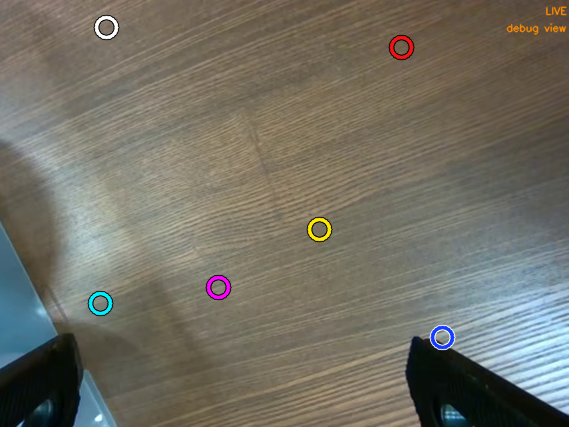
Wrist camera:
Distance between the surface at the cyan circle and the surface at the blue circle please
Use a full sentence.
The distance from the surface at the cyan circle to the surface at the blue circle is 28 centimetres.
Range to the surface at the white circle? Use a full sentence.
The depth of the surface at the white circle is 30 centimetres.
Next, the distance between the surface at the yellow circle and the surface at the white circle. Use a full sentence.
Between the surface at the yellow circle and the surface at the white circle, the distance is 23 centimetres.
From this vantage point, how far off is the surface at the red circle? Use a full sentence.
The camera's distance to the surface at the red circle comes out to 29 centimetres.
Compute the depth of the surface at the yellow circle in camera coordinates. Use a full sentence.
The camera is separated from the surface at the yellow circle by 31 centimetres.
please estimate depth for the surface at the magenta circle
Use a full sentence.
The image puts the surface at the magenta circle at a depth of 31 centimetres.
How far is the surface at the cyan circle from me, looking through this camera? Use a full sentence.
The depth of the surface at the cyan circle is 32 centimetres.
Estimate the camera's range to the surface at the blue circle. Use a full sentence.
In this image, the depth of the surface at the blue circle is roughly 31 centimetres.
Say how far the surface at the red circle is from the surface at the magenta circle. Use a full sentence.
The Euclidean distance from the surface at the red circle to the surface at the magenta circle measures 23 centimetres.
